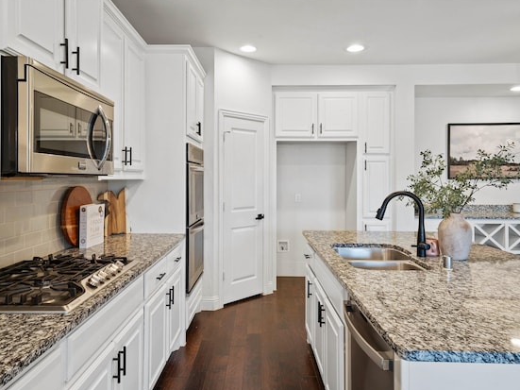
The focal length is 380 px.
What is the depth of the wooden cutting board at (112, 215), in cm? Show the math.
Edges: (111, 190), (115, 235)
Real span ≈ 34.0 cm
Span in the image = √((115 − 111)² + (235 − 190)²) = 45 px
Depth = focal length × real span ÷ span in the image = 380 × 34.0 ÷ 45 = 287.1 cm
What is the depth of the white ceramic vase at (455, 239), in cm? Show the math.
Edges: (454, 213), (455, 260)
Real span ≈ 24.8 cm
Span in the image = √((455 − 454)² + (260 − 213)²) = 47 px
Depth = focal length × real span ÷ span in the image = 380 × 24.8 ÷ 47 = 200.5 cm
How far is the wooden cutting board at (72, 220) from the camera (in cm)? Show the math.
Edges: (83, 186), (65, 240)
Real span ≈ 35.0 cm
Span in the image = √((83 − 65)² + (240 − 186)²) = 57 px
Depth = focal length × real span ÷ span in the image = 380 × 35.0 ÷ 57 = 233.3 cm
